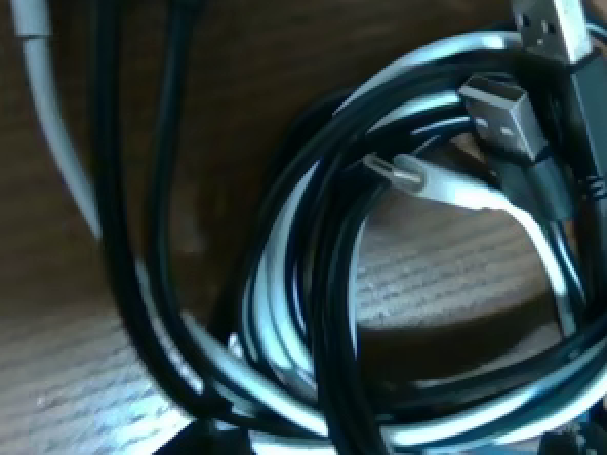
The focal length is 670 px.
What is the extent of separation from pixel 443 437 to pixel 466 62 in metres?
0.07

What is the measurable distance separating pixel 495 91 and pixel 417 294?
47 mm

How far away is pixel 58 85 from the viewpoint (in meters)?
0.11

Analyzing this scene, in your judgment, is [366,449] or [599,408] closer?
[366,449]

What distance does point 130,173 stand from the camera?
11.9 cm

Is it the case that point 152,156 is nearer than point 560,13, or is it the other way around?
point 560,13

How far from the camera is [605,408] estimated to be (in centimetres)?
12.8

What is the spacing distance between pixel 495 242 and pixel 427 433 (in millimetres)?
41

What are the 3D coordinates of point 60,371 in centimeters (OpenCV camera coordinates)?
(-4.3, 2.6, 12.5)

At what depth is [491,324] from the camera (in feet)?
0.45

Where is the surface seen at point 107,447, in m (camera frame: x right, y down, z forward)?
(-0.036, 0.041, 0.130)

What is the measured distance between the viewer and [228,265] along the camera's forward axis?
12.5cm

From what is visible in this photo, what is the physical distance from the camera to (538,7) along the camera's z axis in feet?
0.30

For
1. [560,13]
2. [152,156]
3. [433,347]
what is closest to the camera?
[560,13]

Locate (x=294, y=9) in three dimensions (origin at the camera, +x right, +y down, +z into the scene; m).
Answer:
(-0.001, -0.038, 0.117)

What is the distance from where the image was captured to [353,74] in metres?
0.12

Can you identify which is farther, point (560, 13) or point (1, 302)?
point (1, 302)

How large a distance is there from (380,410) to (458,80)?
0.06m

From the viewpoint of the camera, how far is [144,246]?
111mm

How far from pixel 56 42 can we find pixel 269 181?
0.133 feet

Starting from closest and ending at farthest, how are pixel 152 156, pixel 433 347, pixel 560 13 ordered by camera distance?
1. pixel 560 13
2. pixel 152 156
3. pixel 433 347

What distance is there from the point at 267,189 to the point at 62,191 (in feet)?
0.11

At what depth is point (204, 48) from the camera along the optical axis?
116 millimetres
